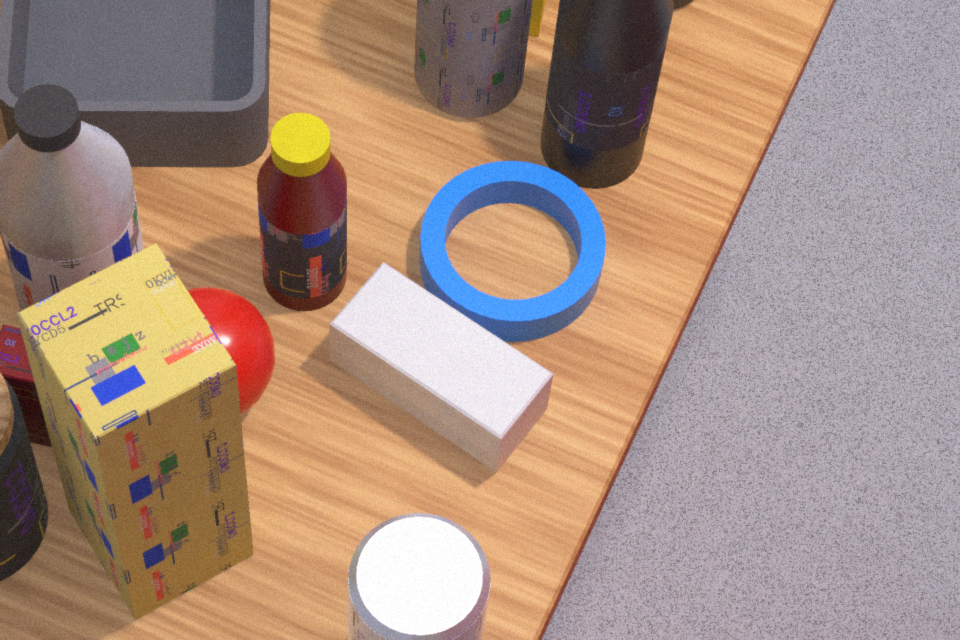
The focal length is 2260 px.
the bottle at (63, 197) camera depth: 109 centimetres
deeper object, pixel (670, 574) vs the block at (440, 366): pixel (670, 574)
depth of the box at (143, 427): 98 centimetres
pixel (417, 305) distance from viewpoint: 120 centimetres
